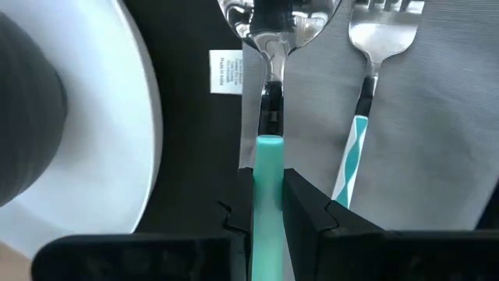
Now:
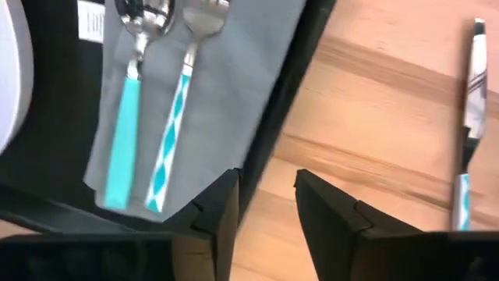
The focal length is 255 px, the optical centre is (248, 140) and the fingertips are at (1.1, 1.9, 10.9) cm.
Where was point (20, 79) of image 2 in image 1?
[153, 145]
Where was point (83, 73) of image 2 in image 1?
[216, 132]
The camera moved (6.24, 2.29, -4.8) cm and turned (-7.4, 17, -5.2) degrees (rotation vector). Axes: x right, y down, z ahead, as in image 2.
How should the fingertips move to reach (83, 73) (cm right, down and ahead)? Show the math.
Match in image 1: (216, 132)
Lens distortion: small
Corrected for the turn = (216, 132) rotated by (7.4, -17, 5.2) degrees = (135, 89)
Parallax in x = 135 - 83 = 52 px
Pixels from centre = 135 - 248 = -113 px
Depth = (focal length · move right - pixels from centre · move ahead) / parallax = (255 · 6.24 - (-113) · (-4.8)) / 52 = (1591.2 - 542.4) / 52 = 1048.8 / 52 = 20.2 cm
Right of the camera ≈ -13.3 cm
Down from the camera ≈ -5.4 cm
Offset = (right, down, depth) - fingertips = (-13.3, -5.4, 20.2) - (1.1, 1.9, 10.9) = (-14.4, -7.3, 9.3) cm
Between the fingers? no
